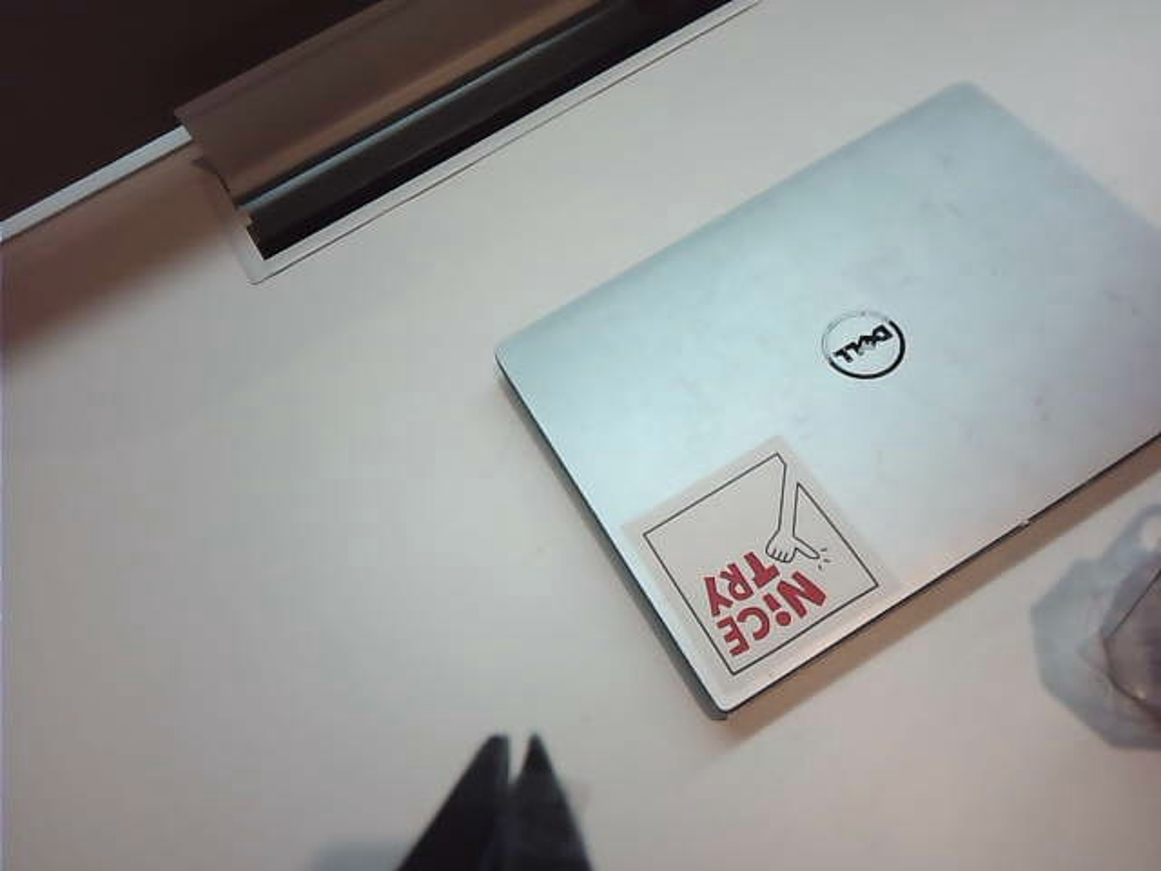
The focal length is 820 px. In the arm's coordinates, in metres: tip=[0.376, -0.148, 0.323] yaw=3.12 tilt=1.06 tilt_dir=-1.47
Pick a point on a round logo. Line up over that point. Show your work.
Round logo: at (858, 343)
Going straight down, the gripper lands: below the image
Gap right in the image: about 0.092 m
Gap up in the image: about 0.246 m
Image right, in the arm's axes = (cos(yaw), sin(yaw)) = (cos(3.12), sin(3.12)) = (-1.000, 0.022)
Image up, in the arm's axes = (-sin(yaw), cos(yaw)) = (-0.022, -1.000)
Move = gap right * image right + gap up * image up = 0.092 * (-1.000, 0.022) + 0.246 * (-0.022, -1.000) = (-0.097, -0.244) m
Goal = tip + move = (0.376, -0.148) + (-0.097, -0.244) = (0.279, -0.392) m
Length of the move = sqrt((-0.097)^2 + (-0.244)^2) = 0.263 m
Lined up already (within 0.02 m)? 0.263 >= 0.02, so no
